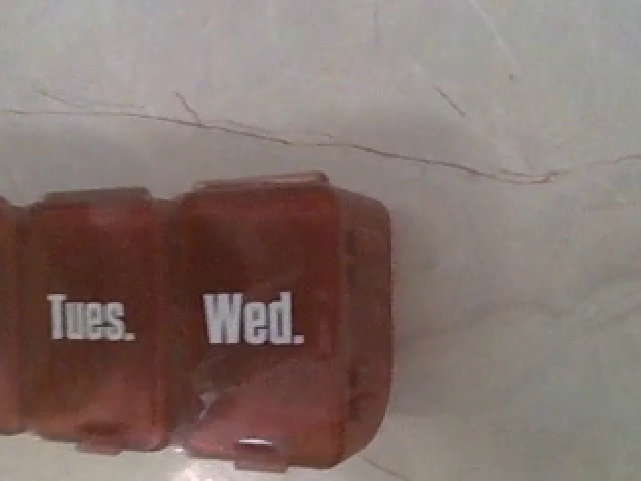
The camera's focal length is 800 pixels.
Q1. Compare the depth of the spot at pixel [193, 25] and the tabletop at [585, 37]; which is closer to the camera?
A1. Should be the tabletop at [585, 37].

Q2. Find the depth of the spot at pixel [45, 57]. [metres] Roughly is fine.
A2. 0.16m or so.

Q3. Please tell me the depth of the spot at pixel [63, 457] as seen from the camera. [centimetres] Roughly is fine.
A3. It's roughly 15cm from the lens.

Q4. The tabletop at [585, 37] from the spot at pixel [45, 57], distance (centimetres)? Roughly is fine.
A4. Best guess: 10cm.

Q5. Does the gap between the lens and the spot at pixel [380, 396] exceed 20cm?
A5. no

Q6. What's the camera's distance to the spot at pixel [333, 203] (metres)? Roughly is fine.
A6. The spot at pixel [333, 203] sits about 0.11m away.

